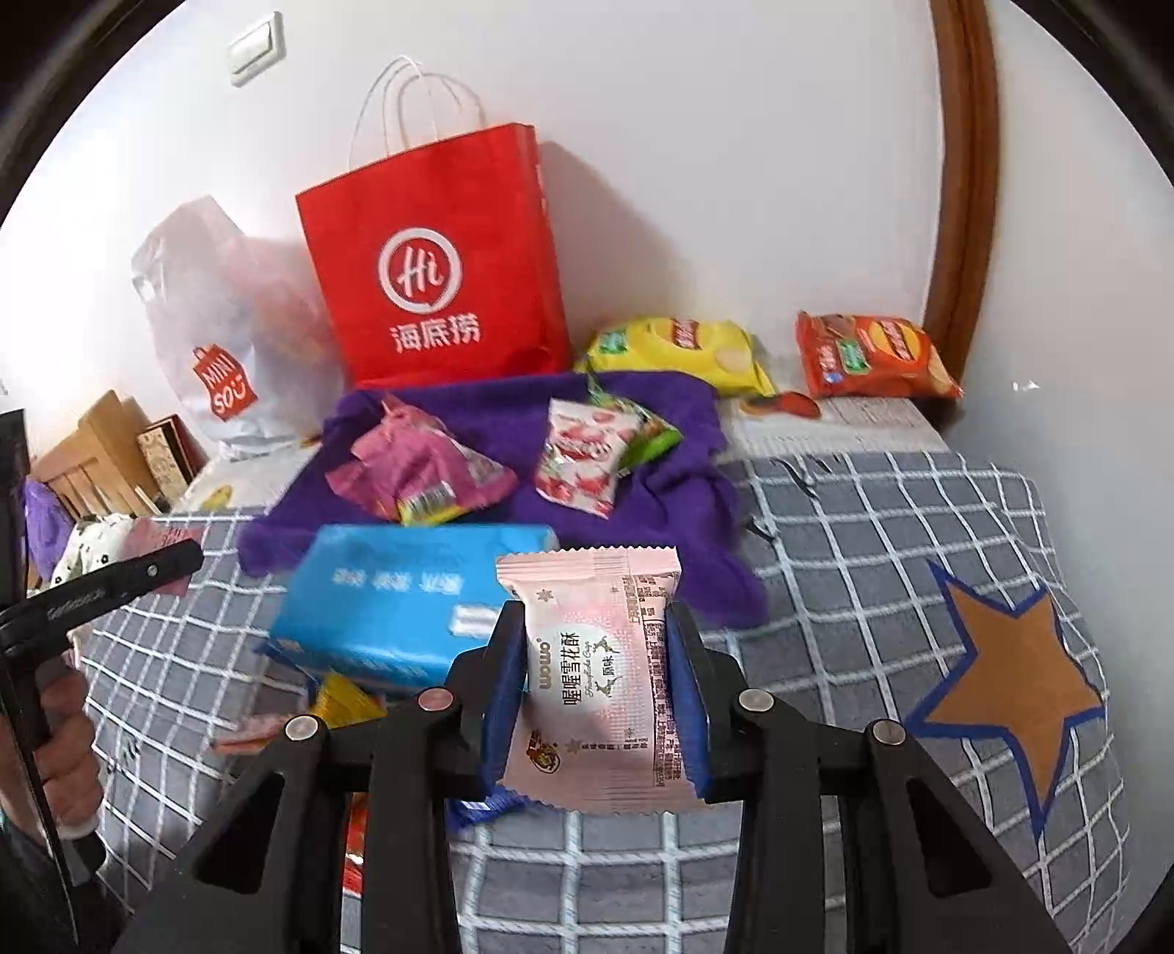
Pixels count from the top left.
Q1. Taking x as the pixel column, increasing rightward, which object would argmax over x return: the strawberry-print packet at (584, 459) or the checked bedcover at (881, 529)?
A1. the checked bedcover

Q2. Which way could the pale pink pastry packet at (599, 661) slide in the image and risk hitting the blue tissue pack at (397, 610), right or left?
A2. left

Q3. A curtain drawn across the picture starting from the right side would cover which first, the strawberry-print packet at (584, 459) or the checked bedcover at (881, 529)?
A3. the checked bedcover

